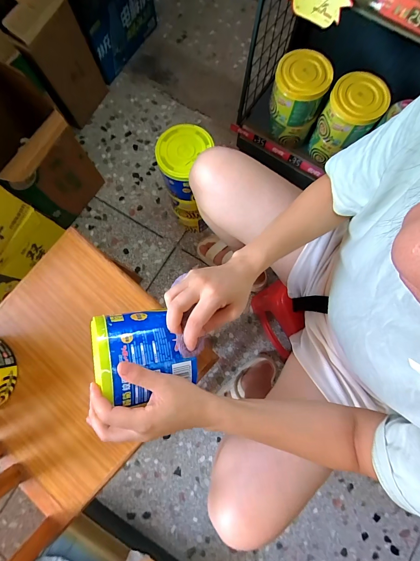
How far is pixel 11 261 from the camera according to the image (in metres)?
0.773

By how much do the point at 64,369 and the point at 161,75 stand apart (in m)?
1.119

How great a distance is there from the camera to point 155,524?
0.795 metres

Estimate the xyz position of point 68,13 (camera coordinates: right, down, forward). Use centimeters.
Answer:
(-40.1, -75.5, 77.8)

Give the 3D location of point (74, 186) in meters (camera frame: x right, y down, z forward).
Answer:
(-0.440, -0.306, 0.893)

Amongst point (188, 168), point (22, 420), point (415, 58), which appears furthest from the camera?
point (415, 58)

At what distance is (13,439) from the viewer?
18.19 inches

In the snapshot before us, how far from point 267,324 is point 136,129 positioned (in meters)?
0.861

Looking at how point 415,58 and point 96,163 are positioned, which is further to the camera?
point 96,163

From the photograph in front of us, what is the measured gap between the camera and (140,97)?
1.088 m

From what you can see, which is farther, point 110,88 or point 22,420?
point 110,88

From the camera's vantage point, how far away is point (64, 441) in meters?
0.460

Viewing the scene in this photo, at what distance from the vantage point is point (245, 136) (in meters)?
0.849

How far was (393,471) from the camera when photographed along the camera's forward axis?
0.942 feet

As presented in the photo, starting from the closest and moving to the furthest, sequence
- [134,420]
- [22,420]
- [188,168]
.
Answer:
[134,420] → [22,420] → [188,168]

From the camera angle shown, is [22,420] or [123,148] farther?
[123,148]

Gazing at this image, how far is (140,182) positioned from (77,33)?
1.463ft

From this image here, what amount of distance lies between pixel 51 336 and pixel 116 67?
1067 millimetres

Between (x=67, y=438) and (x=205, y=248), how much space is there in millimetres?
618

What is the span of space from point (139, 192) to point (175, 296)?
76.7 cm

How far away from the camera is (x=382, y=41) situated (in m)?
0.739

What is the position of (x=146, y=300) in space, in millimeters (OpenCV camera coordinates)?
(-114, 35, 494)

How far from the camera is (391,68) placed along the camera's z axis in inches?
30.78
